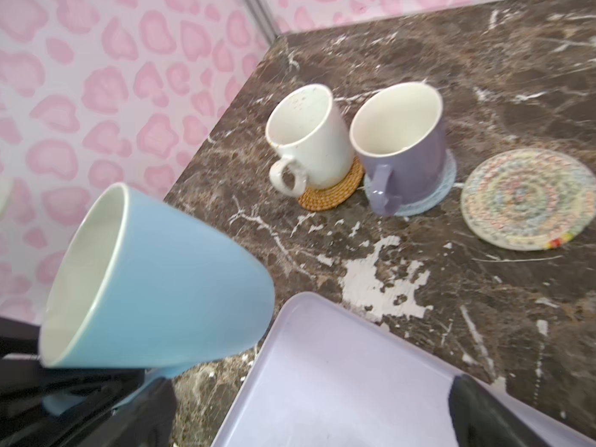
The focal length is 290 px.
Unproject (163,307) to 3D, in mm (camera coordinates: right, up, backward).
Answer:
(-59, -35, -129)

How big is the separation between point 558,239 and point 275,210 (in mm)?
323

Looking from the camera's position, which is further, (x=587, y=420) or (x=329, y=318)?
(x=329, y=318)

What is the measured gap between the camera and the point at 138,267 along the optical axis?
12.2 cm

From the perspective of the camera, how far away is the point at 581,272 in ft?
0.730

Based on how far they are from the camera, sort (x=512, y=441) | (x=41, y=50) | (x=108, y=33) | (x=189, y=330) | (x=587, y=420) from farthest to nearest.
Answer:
1. (x=108, y=33)
2. (x=41, y=50)
3. (x=587, y=420)
4. (x=189, y=330)
5. (x=512, y=441)

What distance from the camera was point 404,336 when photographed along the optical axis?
0.877 ft

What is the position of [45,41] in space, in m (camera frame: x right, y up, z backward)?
(-0.409, 0.277, -0.490)

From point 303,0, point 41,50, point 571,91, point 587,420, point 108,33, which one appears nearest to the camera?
point 587,420

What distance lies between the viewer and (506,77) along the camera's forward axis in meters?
0.341

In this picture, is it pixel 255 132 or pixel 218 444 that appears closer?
pixel 218 444

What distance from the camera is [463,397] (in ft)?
0.272

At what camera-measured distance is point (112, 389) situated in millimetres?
159

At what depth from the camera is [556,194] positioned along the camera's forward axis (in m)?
0.251

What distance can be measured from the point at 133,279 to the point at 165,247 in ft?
0.061

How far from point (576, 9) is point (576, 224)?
0.283m

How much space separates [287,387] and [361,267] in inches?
5.59

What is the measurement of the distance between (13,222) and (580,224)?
779 mm

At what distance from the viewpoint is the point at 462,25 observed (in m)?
0.419

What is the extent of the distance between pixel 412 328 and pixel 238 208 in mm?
317

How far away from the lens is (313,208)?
15.42 inches

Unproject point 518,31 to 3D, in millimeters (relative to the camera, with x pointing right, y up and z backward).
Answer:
(286, 232, -364)
